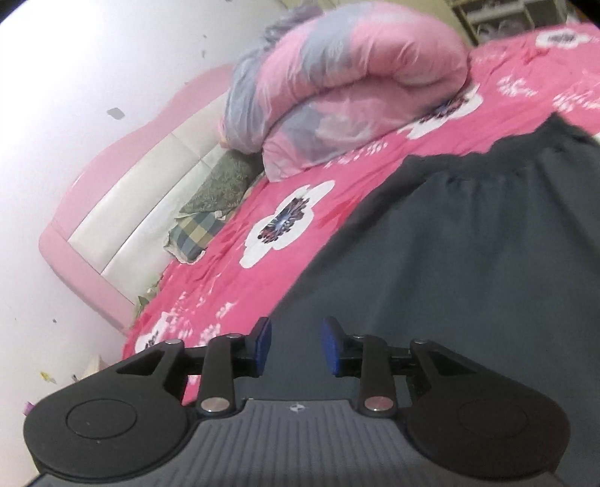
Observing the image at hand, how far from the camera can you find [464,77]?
446 millimetres

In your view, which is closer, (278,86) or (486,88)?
(486,88)

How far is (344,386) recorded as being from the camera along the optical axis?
0.241 meters

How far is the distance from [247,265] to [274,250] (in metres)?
0.076

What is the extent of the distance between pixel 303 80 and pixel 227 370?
662 millimetres

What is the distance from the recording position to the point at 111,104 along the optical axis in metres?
0.921

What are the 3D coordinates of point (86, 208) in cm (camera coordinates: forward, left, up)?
(84.8, 82.2, 18.4)

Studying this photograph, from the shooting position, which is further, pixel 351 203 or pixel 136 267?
pixel 136 267

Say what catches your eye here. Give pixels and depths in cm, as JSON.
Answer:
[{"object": "shorts", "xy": [468, 254], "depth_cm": 23.7}]

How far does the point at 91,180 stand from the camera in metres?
0.858

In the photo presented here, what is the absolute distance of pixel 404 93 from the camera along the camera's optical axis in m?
0.511

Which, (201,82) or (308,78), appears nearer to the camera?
(308,78)

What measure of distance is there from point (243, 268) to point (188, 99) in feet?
3.196

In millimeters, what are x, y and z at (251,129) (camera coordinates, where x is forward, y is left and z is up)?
(770, 142, 379)

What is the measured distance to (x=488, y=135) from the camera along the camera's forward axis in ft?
1.144

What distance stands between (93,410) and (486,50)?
42.63 inches

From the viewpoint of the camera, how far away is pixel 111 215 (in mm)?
896

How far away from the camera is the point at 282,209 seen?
0.678 meters
